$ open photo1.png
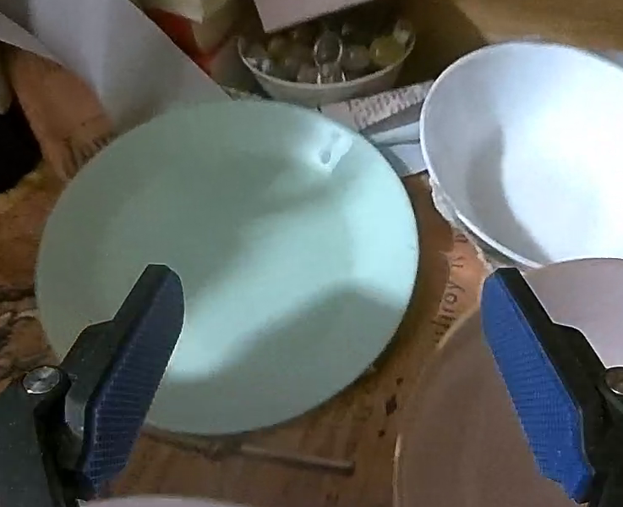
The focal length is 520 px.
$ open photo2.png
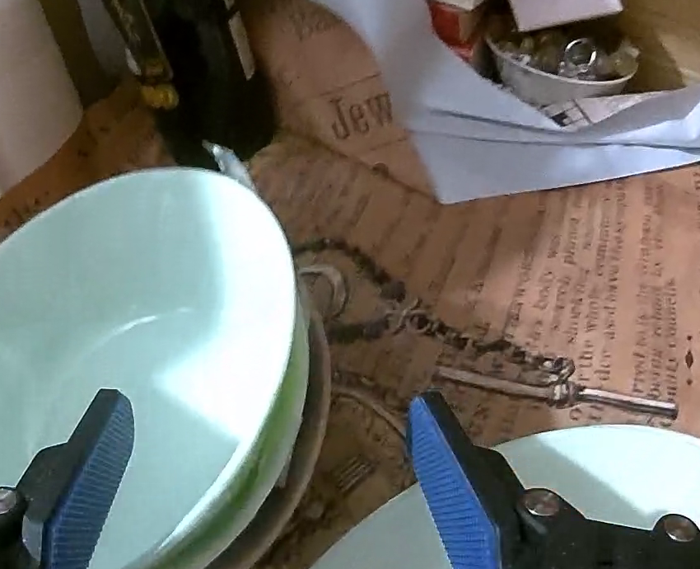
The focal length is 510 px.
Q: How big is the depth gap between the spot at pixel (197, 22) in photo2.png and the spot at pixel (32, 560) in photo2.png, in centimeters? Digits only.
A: 18
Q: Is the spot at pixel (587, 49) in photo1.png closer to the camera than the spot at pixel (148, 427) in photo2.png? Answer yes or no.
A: No
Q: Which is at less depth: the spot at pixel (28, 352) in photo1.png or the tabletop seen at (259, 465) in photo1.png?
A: tabletop seen at (259, 465) in photo1.png
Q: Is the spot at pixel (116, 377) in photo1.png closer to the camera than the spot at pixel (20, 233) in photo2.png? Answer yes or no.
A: Yes
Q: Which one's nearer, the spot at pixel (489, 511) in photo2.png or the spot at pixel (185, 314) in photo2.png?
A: spot at pixel (489, 511) in photo2.png
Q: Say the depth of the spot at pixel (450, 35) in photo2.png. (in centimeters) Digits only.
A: 28
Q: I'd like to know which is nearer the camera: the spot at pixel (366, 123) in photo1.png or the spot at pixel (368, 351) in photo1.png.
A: spot at pixel (368, 351) in photo1.png
